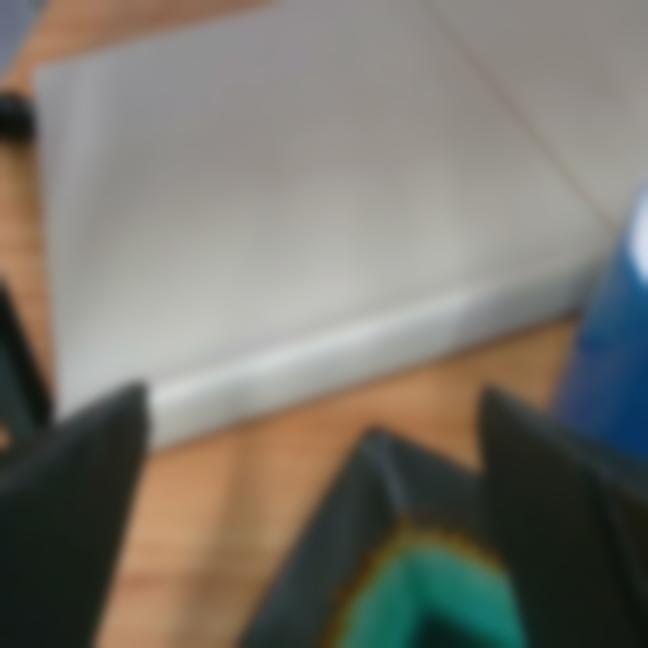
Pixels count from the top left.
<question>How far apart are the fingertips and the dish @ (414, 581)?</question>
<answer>7.7 cm</answer>
